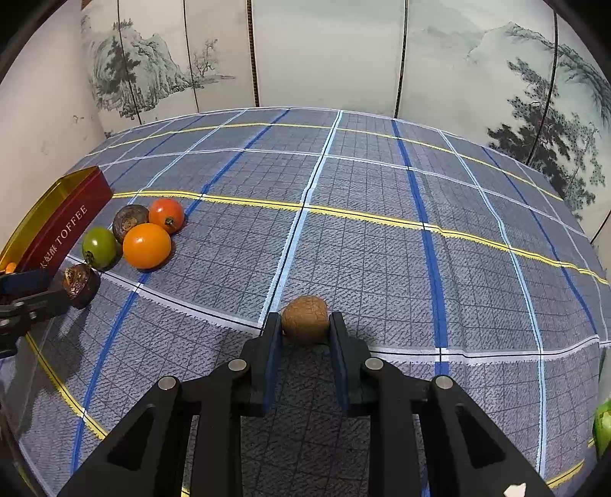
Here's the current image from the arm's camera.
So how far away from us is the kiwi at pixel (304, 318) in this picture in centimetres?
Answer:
10.6
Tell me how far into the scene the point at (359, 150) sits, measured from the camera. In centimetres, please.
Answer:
27.3
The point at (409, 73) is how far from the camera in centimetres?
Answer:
50.3
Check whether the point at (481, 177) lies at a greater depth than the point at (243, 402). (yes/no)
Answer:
Yes.
